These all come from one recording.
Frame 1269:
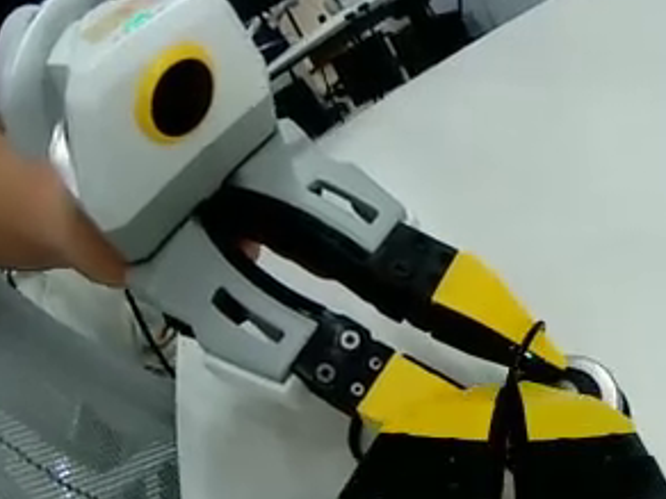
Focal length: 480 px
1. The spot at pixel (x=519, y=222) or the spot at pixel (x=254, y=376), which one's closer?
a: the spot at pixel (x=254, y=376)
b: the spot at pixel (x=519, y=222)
a
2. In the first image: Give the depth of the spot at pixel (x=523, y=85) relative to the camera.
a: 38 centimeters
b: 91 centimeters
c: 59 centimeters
a
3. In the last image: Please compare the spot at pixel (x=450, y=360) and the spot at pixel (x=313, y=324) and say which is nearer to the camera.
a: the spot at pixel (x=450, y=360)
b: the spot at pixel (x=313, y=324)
b
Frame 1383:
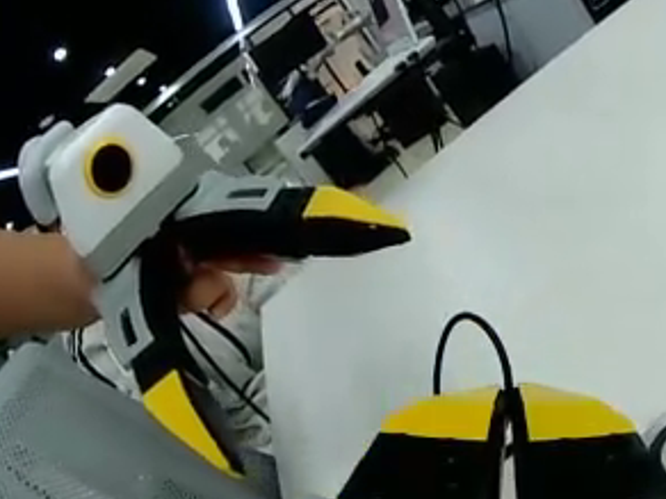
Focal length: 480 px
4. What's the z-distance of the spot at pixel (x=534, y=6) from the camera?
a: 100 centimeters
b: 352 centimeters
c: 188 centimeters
c
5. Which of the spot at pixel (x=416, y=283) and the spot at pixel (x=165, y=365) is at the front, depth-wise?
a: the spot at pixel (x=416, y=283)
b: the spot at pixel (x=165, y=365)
b
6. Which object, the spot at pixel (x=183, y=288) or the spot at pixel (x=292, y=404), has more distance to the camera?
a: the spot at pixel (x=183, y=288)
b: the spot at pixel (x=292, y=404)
b
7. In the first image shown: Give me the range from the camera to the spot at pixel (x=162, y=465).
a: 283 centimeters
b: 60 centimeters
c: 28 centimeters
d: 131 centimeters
c
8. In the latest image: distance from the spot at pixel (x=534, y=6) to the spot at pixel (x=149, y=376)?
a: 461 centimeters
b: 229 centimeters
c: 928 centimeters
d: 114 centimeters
b
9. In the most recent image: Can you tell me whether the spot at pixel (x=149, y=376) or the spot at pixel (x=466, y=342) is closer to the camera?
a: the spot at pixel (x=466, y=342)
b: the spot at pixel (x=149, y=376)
b
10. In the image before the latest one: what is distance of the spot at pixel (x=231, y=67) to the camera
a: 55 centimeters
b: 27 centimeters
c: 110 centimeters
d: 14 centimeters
d
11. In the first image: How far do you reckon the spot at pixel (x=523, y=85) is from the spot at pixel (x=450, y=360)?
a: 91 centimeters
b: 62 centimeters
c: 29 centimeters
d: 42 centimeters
c
